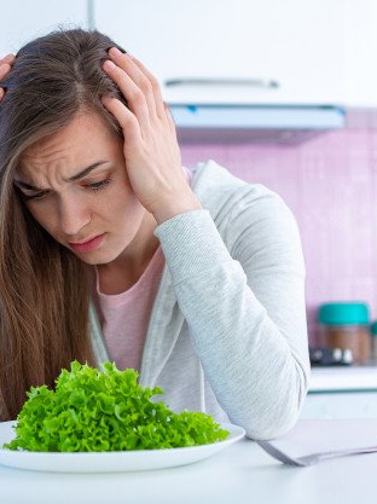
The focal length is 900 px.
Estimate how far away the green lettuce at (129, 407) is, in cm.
85.1
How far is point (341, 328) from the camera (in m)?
2.816
